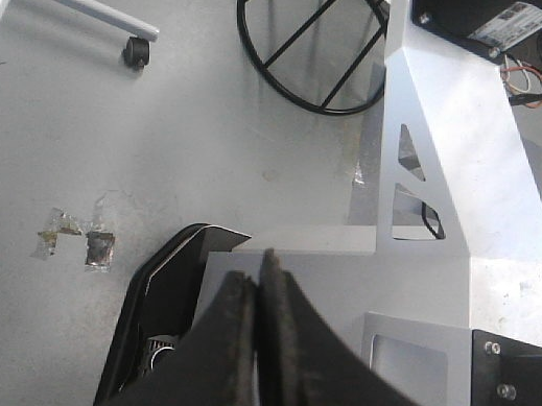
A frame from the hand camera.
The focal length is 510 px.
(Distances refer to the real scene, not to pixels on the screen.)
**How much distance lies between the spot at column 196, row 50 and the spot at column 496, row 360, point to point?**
About 40.6 in.

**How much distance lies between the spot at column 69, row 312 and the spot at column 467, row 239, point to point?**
About 28.8 in.

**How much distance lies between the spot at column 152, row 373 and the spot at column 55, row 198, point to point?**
About 38.5 in.

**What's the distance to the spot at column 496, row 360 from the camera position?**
About 13.4 in.

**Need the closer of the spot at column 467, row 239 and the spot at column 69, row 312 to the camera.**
The spot at column 467, row 239.

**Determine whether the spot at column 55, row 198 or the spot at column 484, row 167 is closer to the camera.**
The spot at column 484, row 167.

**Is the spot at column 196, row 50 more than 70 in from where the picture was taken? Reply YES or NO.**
NO.

